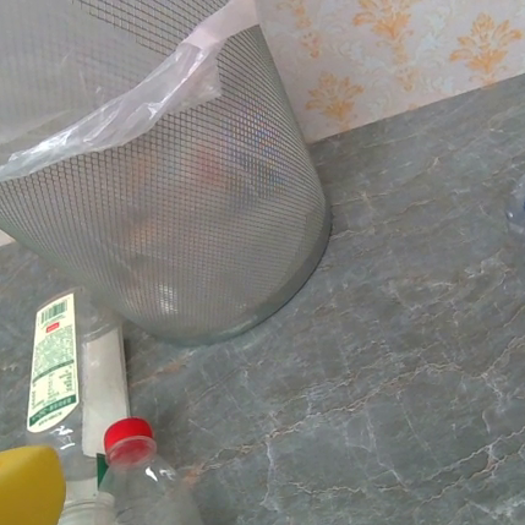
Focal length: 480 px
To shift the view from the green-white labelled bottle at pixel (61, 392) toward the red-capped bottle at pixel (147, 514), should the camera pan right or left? right
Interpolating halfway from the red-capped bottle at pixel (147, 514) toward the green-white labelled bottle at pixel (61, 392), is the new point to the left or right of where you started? left
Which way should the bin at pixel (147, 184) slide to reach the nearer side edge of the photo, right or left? left
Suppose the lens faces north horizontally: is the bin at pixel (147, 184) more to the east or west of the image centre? west
